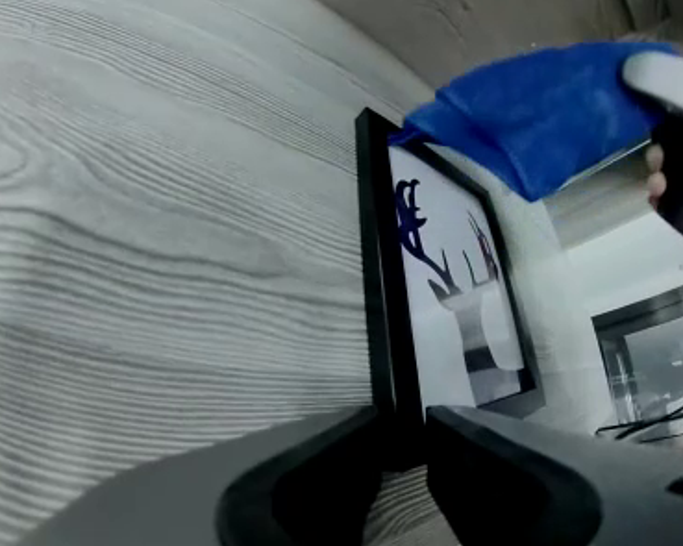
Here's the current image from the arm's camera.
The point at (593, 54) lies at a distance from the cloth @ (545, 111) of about 1.8 inches.
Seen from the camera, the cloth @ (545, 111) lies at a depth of 4.5 inches.
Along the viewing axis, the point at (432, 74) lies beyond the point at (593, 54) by 8.8 inches.
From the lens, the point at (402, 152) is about 7.3 inches away.
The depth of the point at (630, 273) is 33.4 inches.
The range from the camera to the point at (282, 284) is 4.4 inches.
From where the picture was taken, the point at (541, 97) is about 4.4 inches away.
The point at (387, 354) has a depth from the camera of 4.5 inches.
